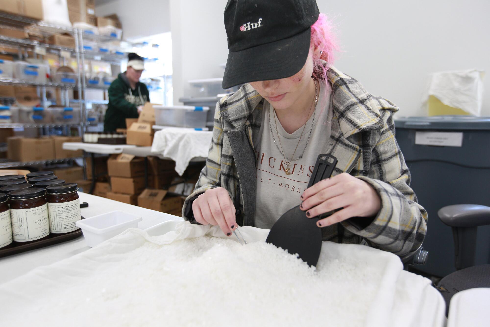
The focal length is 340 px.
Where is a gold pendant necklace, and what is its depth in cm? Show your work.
Pixel: (302, 131)
Endpoints: (285, 174), (316, 82)
Size in the image = √((316 - 285)² + (174 - 82)²) = 97 px
True size ≈ 23.9 cm
Distance from the camera = focal length · true size / size in the image = 340 · 23.9 / 97 = 83.8 cm
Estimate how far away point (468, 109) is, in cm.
151.7
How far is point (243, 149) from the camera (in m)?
0.838
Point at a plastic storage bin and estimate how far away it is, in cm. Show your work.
Pixel: (106, 226)
Endpoints: (82, 232), (140, 217)
Size in the image = √((140 - 82)² + (232 - 217)²) = 60 px
True size ≈ 12.3 cm
Distance from the camera = focal length · true size / size in the image = 340 · 12.3 / 60 = 69.7 cm
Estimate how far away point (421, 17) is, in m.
1.769
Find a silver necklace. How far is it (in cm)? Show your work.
Pixel: (308, 136)
Endpoints: (281, 154), (317, 91)
Size in the image = √((317 - 281)² + (154 - 91)²) = 73 px
True size ≈ 18.1 cm
Distance from the camera = focal length · true size / size in the image = 340 · 18.1 / 73 = 84.3 cm
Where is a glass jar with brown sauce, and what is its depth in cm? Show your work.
Pixel: (29, 215)
Endpoints: (27, 188), (30, 241)
Size in the image = √((30 - 27)² + (241 - 188)²) = 53 px
True size ≈ 10.4 cm
Distance from the camera = focal length · true size / size in the image = 340 · 10.4 / 53 = 66.7 cm
